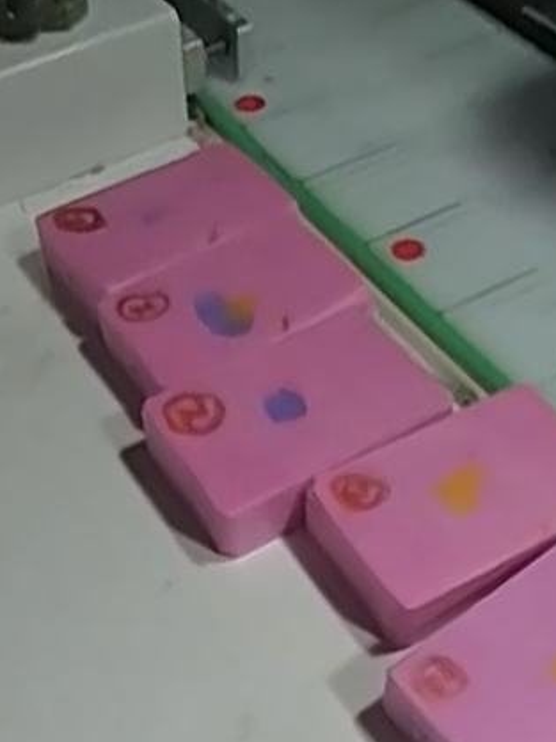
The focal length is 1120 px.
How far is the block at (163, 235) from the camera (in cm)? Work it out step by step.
Edges: (51, 279), (257, 166)
Real span ≈ 7.2 cm
Span in the image = sqrt((257 - 51)^2 + (279 - 166)^2) = 235 px
Depth = focal length * real span / span in the image = 1120 * 7.2 / 235 = 34.3 cm
